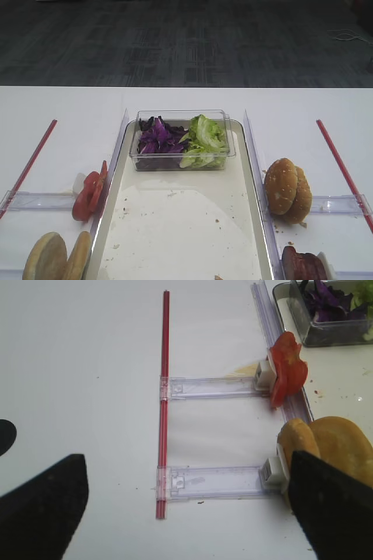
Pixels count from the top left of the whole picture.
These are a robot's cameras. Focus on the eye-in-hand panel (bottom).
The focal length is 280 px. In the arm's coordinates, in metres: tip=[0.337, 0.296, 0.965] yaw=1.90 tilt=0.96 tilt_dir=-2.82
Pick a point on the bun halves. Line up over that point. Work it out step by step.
Bun halves: pixel (332, 444)
Going straight down, the gripper lands at: (186, 546)
Offset right in the image ≈ 0.142 m
Offset up in the image ≈ 0.079 m
Image right, in the arm's axes = (cos(yaw), sin(yaw)) = (cos(1.90), sin(1.90)) = (-0.323, 0.946)
Image up, in the arm's axes = (-sin(yaw), cos(yaw)) = (-0.946, -0.323)
Move = offset right × image right + offset up × image up = 0.142 × (-0.323, 0.946) + 0.079 × (-0.946, -0.323) = (-0.121, 0.109) m
Target = tip + move = (0.337, 0.296) + (-0.121, 0.109) = (0.216, 0.405) m
Distance to move = √((-0.121)² + 0.109²) = 0.163 m
Already lined up (within 0.02 m)? 0.163 ≥ 0.02, so no
